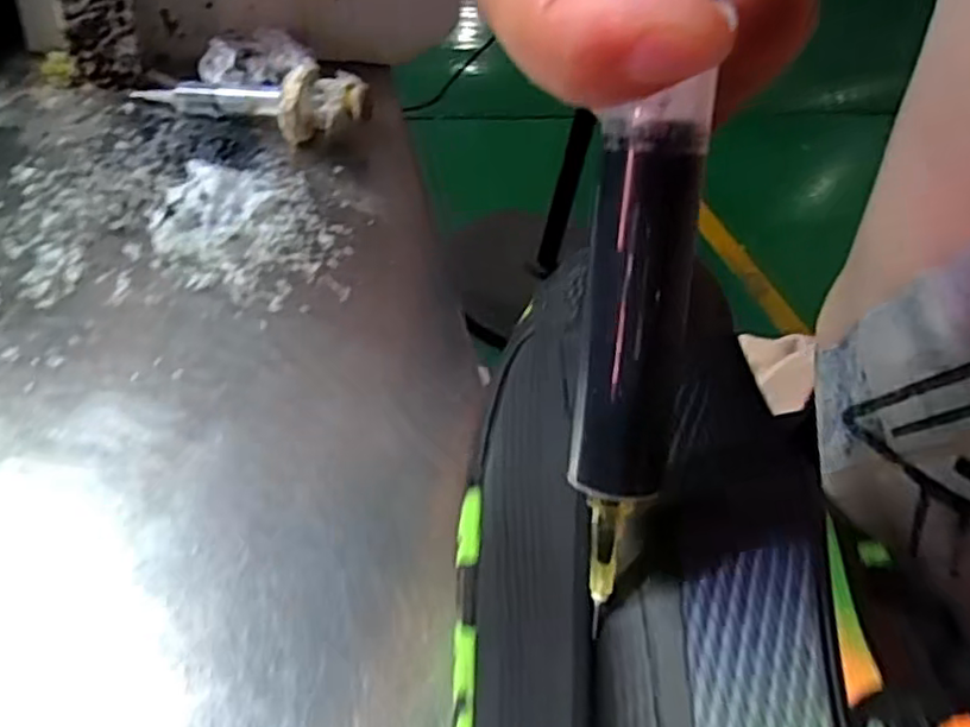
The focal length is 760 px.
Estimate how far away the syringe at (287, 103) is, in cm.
42.0
